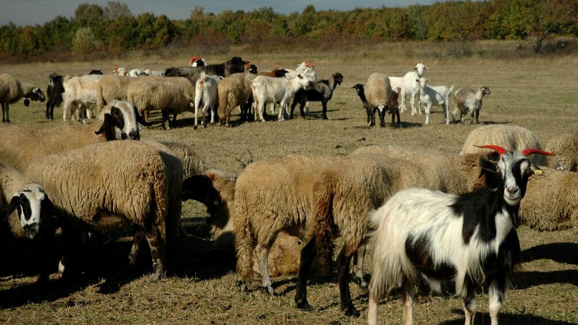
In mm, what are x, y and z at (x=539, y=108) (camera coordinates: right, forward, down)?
(9698, 22438, -2087)

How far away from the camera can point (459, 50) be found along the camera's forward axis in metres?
52.1

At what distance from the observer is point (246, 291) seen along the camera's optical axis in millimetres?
6762

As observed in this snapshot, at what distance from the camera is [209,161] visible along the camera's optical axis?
13.7 m

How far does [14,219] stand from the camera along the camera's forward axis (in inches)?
276

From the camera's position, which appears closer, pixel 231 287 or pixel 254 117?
pixel 231 287

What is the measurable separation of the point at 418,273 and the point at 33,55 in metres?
63.8

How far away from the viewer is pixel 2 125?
8891 millimetres

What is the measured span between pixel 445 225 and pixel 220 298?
2789mm

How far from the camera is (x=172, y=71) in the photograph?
75.7ft

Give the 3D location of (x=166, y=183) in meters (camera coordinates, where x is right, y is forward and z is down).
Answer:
(-1.54, 7.26, 0.26)

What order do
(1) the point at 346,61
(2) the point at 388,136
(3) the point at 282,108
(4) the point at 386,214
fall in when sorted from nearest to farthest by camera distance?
(4) the point at 386,214
(2) the point at 388,136
(3) the point at 282,108
(1) the point at 346,61

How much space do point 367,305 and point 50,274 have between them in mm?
4143

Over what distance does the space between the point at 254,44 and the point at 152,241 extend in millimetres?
56223

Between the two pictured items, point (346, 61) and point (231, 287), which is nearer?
point (231, 287)

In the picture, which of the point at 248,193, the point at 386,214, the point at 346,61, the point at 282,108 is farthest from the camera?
the point at 346,61

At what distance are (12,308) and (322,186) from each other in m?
3.61

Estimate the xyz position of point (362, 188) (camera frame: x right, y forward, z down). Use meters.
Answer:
(0.80, 6.33, 0.29)

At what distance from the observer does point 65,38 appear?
67.1 metres

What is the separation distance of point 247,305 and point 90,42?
6056 cm

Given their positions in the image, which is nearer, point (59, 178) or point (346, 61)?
point (59, 178)

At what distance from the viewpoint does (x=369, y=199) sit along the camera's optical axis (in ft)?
20.9

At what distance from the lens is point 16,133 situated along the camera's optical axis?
8680 mm
